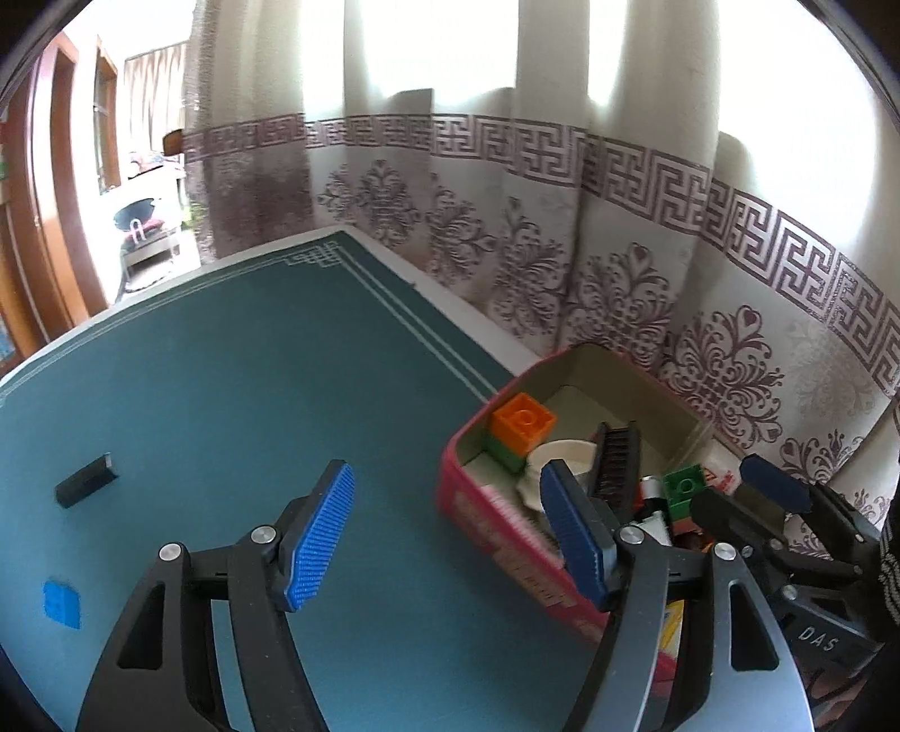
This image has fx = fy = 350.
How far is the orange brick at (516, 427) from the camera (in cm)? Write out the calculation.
True span: about 3.8 cm
Endpoints: (503, 443), (539, 402)
Apparent span = sqrt((539 - 503)^2 + (443 - 402)^2) = 55 px
Depth = focal length * true span / apparent span = 350 * 3.8 / 55 = 24.2 cm
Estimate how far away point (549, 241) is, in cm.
25.8
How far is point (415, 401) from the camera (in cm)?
28.5
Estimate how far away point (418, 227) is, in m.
0.441
